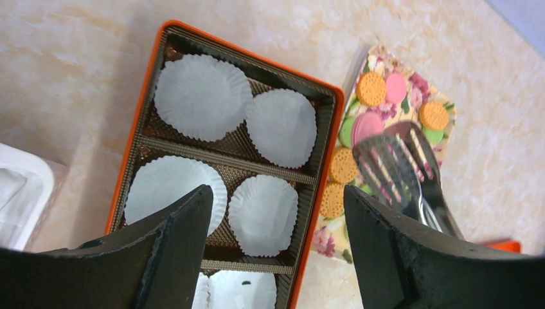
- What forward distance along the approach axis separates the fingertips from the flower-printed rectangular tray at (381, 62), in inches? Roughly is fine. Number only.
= 11
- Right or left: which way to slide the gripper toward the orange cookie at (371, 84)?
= right
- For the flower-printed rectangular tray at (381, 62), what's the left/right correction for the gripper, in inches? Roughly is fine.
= right by 6
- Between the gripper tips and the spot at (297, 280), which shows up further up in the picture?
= the gripper tips
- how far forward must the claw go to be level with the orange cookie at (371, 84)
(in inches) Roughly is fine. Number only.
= 10
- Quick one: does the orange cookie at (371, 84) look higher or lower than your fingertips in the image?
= higher
